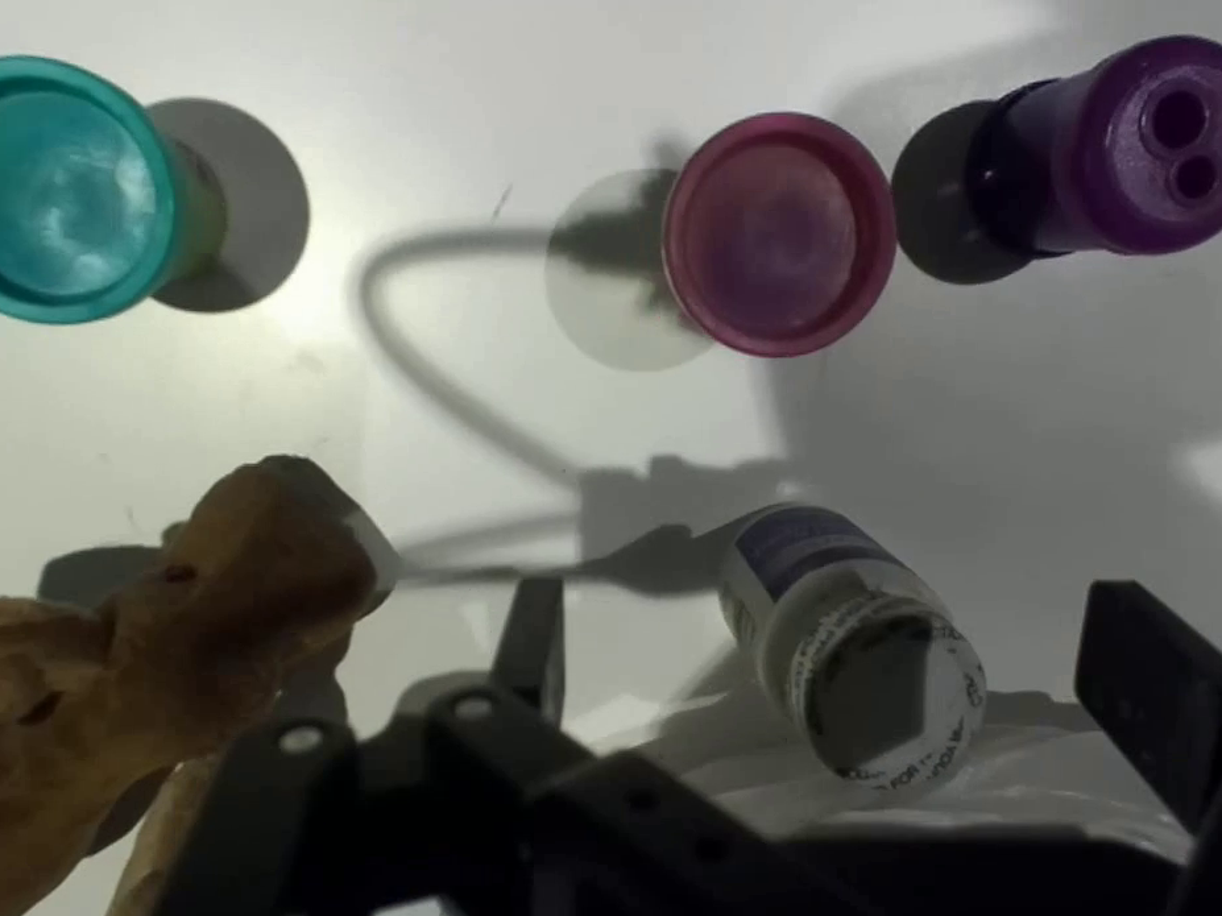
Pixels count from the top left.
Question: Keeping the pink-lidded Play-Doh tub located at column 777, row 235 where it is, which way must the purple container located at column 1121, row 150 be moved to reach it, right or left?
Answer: left

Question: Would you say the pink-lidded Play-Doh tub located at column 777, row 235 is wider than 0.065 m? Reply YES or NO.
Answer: NO

